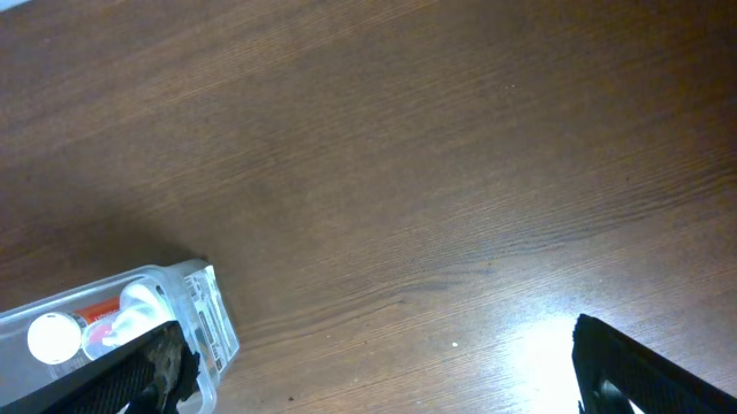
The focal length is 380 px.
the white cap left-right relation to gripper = left
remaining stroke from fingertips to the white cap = 118 mm
